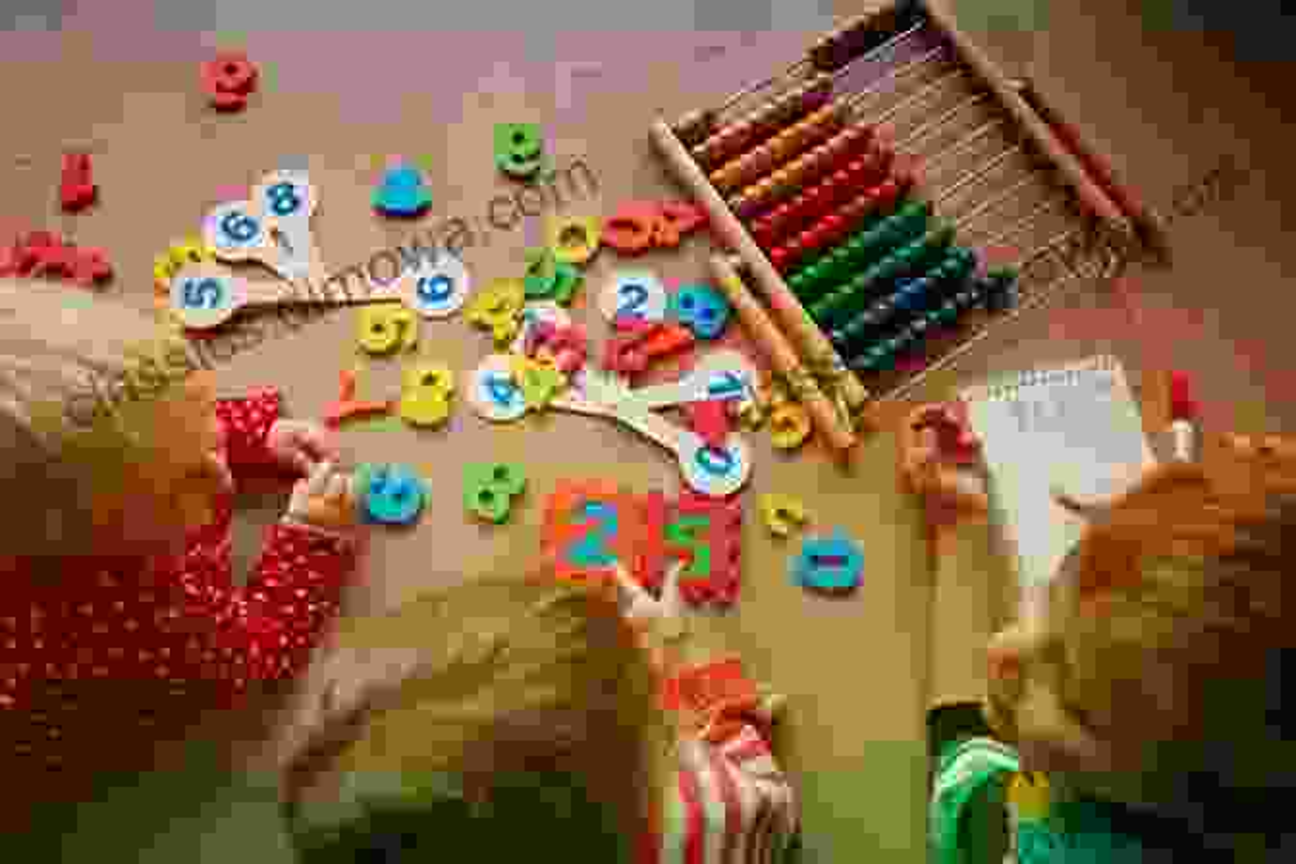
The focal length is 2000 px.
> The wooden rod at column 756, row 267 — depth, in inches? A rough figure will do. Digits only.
59
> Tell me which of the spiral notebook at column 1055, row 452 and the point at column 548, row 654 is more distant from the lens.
spiral notebook at column 1055, row 452
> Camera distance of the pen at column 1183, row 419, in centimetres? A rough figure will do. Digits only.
145
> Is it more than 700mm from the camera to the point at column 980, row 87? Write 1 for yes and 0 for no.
1
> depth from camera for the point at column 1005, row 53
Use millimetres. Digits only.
1601
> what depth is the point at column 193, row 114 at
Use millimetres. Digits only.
1571
